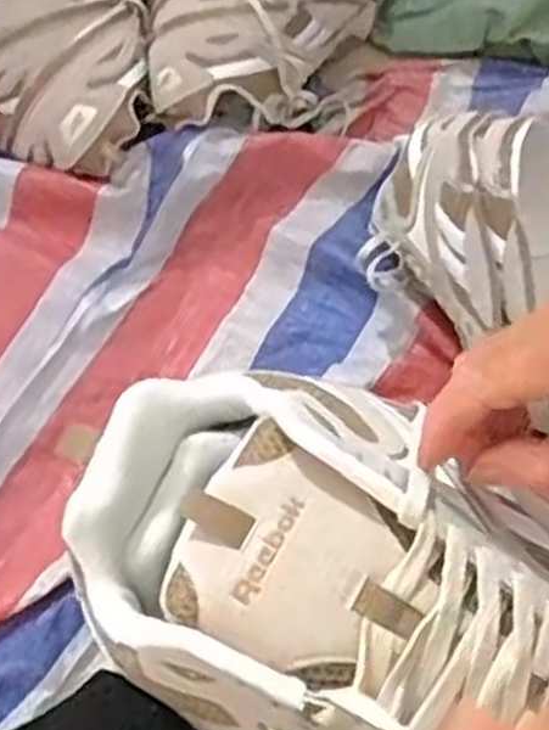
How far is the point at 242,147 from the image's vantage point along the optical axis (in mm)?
847

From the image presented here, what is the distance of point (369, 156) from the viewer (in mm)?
845

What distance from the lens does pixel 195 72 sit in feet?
2.677

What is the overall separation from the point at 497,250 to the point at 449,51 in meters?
0.336

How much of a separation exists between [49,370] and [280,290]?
0.212m

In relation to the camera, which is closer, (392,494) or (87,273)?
(392,494)

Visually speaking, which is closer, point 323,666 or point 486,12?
point 323,666

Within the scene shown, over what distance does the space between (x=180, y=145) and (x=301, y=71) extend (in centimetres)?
13.3

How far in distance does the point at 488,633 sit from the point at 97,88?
2.232 ft

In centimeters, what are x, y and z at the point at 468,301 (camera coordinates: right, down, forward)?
(15.2, -5.0, 72.3)

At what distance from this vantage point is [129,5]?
0.882 metres

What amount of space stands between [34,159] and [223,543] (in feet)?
2.142

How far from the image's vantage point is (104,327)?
0.829 m

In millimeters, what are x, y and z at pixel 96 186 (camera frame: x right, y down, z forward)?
(-168, -170, 885)

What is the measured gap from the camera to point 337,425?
0.347 m

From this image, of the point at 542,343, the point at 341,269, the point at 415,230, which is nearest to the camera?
the point at 542,343

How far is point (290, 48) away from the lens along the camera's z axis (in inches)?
32.18

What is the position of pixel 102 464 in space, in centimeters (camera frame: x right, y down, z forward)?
(-6.6, 3.8, 37.3)

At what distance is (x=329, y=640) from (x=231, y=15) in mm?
620

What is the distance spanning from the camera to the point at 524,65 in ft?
2.972

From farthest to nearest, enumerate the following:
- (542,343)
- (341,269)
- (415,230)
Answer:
(341,269)
(415,230)
(542,343)

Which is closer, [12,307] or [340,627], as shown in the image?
[340,627]

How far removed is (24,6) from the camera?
2.850 ft
